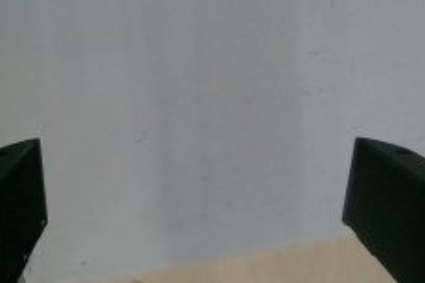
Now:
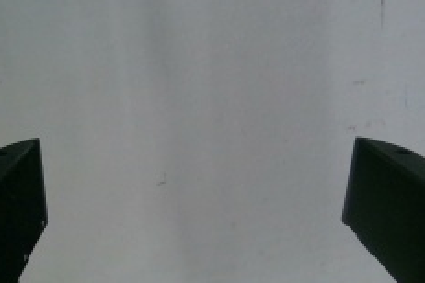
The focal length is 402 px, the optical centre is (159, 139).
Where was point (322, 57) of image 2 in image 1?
[282, 30]
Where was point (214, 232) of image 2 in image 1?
[187, 185]
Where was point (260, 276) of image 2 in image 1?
[227, 225]
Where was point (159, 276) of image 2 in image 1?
[138, 225]
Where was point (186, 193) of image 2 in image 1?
[163, 150]
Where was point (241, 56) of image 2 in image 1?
[212, 27]
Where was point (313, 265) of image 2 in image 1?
[274, 215]
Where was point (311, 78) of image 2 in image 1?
[272, 48]
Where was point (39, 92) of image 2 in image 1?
[32, 56]
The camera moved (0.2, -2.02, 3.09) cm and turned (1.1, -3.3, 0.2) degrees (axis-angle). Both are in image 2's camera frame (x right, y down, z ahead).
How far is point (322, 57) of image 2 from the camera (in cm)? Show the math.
Same point in image 1: (282, 30)
Lens distortion: small
Without the rotation = (282, 30) rotated by (-1.1, 3.3, -0.2) degrees = (307, 36)
Parallax in y = 36 - 57 = -21 px
Pixels from centre = 36 - 139 = -103 px
Depth = (focal length × move down - pixels from centre × move ahead) / parallax = (402 × (-2.02) - (-103) × 3.09) / (-21) = (-812.04 - (-318.27)) / (-21) = -493.77 / (-21) = 23.5 cm
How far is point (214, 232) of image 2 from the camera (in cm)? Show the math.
Same point in image 1: (187, 185)
Lens distortion: small
Without the rotation = (187, 185) rotated by (-1.1, 3.3, -0.2) degrees = (211, 193)
Parallax in y = 193 - 232 = -39 px
Pixels from centre = 193 - 139 = 54 px
Depth = (focal length × move down - pixels from centre × move ahead) / parallax = (402 × (-2.02) - 54 × 3.09) / (-39) = (-812.04 - 166.86) / (-39) = -978.9 / (-39) = 25.1 cm
